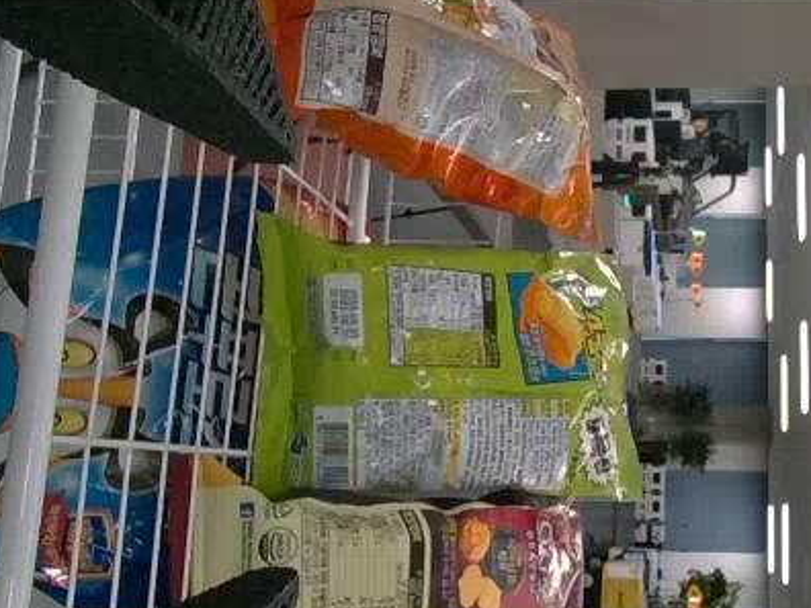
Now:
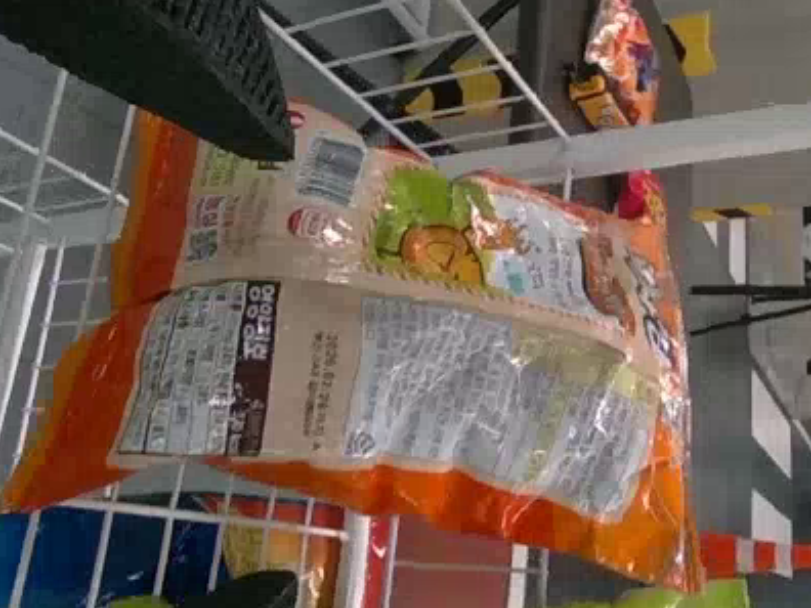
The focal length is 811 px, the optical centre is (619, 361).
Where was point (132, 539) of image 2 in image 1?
[218, 200]
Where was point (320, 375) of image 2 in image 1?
[408, 74]
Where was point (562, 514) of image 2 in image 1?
[524, 189]
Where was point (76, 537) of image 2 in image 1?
[177, 196]
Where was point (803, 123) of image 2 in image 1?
out of view
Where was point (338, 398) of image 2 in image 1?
[415, 90]
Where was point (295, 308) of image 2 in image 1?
[397, 31]
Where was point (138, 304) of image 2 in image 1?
[290, 18]
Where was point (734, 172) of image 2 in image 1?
hidden
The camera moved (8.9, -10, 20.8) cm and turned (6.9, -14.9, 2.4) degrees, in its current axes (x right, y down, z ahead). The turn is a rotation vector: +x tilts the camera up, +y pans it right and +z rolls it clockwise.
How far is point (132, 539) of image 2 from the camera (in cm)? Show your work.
In image 1: (218, 200)
Lens distortion: small
Without the rotation = (218, 200) rotated by (-6.9, 14.9, -2.4) degrees = (456, 320)
Parallax in x = 456 - 132 = 324 px
Pixels from centre = 456 - 619 = -163 px
Depth = (focal length · move right - pixels from centre · move ahead) / parallax = (811 · 8.9 - (-163) · 20.8) / 324 = (7217.9 - (-3390.4)) / 324 = 10608.3 / 324 = 32.7 cm
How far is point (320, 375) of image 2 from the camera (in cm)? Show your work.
In image 1: (408, 74)
Lens distortion: small
Without the rotation = (408, 74) rotated by (-6.9, 14.9, -2.4) degrees = (618, 192)
Parallax in x = 618 - 320 = 298 px
Pixels from centre = 618 - 619 = -1 px
Depth = (focal length · move right - pixels from centre · move ahead) / parallax = (811 · 8.9 - (-1) · 20.8) / 298 = (7217.9 - (-20.8)) / 298 = 7238.7 / 298 = 24.3 cm
